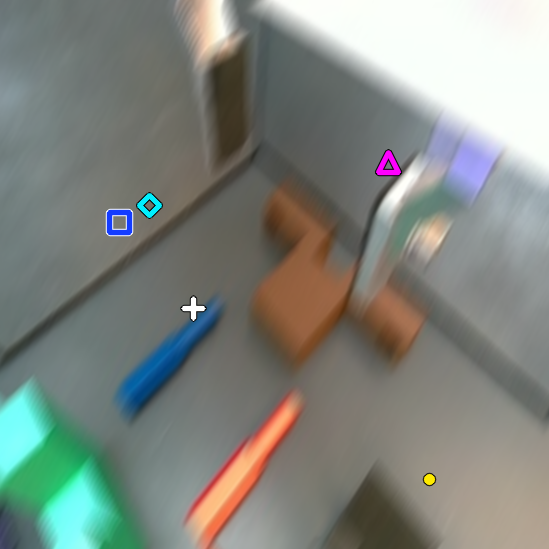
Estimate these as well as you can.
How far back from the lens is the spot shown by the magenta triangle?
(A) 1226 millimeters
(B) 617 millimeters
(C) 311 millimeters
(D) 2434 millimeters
C
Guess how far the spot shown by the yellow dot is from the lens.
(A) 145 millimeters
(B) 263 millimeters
B
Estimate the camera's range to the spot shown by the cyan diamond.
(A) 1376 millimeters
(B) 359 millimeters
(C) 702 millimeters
B
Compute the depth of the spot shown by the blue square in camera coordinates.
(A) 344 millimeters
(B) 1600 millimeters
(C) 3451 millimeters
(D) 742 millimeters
A
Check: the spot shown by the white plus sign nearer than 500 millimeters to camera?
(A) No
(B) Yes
B
